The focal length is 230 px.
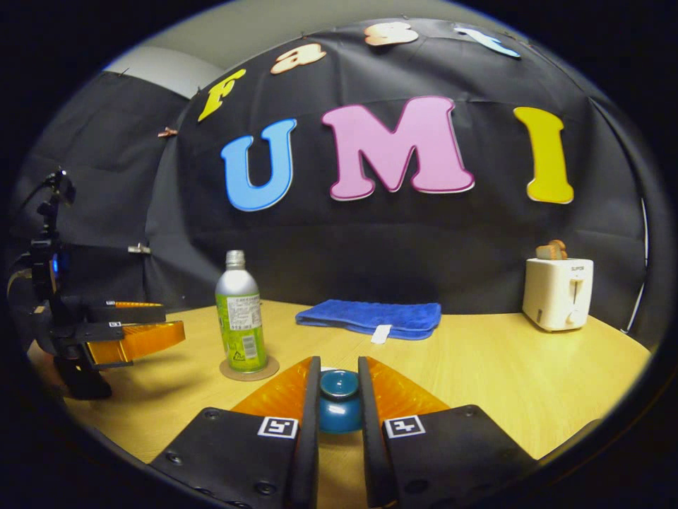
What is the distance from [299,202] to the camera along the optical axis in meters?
0.637

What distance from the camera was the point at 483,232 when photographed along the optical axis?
45.4 centimetres

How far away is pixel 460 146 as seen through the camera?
42.0cm

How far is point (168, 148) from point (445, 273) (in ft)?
4.865

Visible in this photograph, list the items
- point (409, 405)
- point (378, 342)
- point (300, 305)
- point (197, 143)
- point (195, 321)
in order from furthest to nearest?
point (197, 143) > point (300, 305) > point (195, 321) > point (378, 342) > point (409, 405)

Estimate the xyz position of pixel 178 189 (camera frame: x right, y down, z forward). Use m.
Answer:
(-0.811, -0.378, 0.889)

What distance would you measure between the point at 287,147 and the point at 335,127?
0.166 m

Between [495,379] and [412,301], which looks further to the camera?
[412,301]

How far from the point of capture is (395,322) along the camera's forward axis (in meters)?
0.468

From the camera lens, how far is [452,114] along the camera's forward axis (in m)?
0.403

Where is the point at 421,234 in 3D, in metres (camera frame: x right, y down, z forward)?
(0.202, -0.056, 0.522)

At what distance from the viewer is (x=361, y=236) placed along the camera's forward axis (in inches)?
23.11

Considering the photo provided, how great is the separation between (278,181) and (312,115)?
0.260m

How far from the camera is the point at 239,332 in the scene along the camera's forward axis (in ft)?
0.839

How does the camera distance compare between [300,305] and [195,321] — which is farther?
[300,305]

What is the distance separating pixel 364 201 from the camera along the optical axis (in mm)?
562

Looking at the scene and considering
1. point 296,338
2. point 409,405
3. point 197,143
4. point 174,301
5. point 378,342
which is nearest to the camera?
point 409,405

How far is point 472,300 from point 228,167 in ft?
3.042

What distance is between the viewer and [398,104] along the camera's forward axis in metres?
0.457

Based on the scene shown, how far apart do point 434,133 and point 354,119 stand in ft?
0.728

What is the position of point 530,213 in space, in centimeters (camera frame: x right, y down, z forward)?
(44.9, -11.5, 38.2)

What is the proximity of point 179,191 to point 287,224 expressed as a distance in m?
0.717
